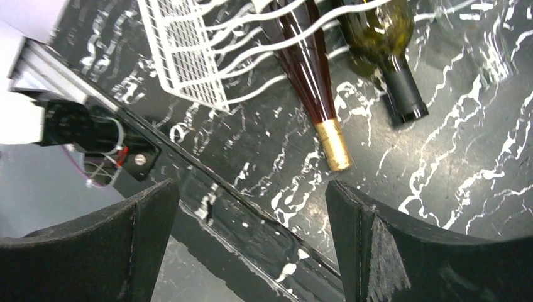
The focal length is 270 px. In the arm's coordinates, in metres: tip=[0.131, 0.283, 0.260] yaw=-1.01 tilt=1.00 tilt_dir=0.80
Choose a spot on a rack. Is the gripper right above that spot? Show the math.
Rack: pixel (176, 28)
Going straight down, the gripper lands at: (320, 180)
Gap right in the image ≈ -0.162 m
Gap up in the image ≈ 0.194 m
Image right, in the arm's axes = (cos(yaw), sin(yaw)) = (cos(-1.01), sin(-1.01)) = (0.532, -0.847)
Image up, in the arm's axes = (-sin(yaw), cos(yaw)) = (0.847, 0.532)
Move = gap right × image right + gap up × image up = -0.162 × (0.532, -0.847) + 0.194 × (0.847, 0.532) = (0.078, 0.240) m
Goal = tip + move = (0.131, 0.283) + (0.078, 0.240) = (0.209, 0.523) m
Length of the move = √(0.078² + 0.240²) = 0.252 m
Lined up (within 0.02 m)? 0.252 ≥ 0.02, so no
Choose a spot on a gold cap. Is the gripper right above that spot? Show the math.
Gold cap: pixel (328, 128)
Going straight down, the gripper lands at: (320, 180)
Gap right in the image ≈ 0.017 m
Gap up in the image ≈ 0.063 m
Image right, in the arm's axes = (cos(yaw), sin(yaw)) = (cos(-1.01), sin(-1.01)) = (0.532, -0.847)
Image up, in the arm's axes = (-sin(yaw), cos(yaw)) = (0.847, 0.532)
Move = gap right × image right + gap up × image up = 0.017 × (0.532, -0.847) + 0.063 × (0.847, 0.532) = (0.062, 0.019) m
Goal = tip + move = (0.131, 0.283) + (0.062, 0.019) = (0.193, 0.302) m
Length of the move = √(0.062² + 0.019²) = 0.065 m
Lined up (within 0.02 m)? 0.065 ≥ 0.02, so no
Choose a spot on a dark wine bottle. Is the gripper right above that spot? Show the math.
Dark wine bottle: pixel (376, 28)
Going straight down, the gripper lands at: (320, 180)
Gap right in the image ≈ 0.075 m
Gap up in the image ≈ 0.165 m
Image right, in the arm's axes = (cos(yaw), sin(yaw)) = (cos(-1.01), sin(-1.01)) = (0.532, -0.847)
Image up, in the arm's axes = (-sin(yaw), cos(yaw)) = (0.847, 0.532)
Move = gap right × image right + gap up × image up = 0.075 × (0.532, -0.847) + 0.165 × (0.847, 0.532) = (0.180, 0.024) m
Goal = tip + move = (0.131, 0.283) + (0.180, 0.024) = (0.311, 0.307) m
Length of the move = √(0.180² + 0.024²) = 0.182 m
Lined up (within 0.02 m)? 0.182 ≥ 0.02, so no
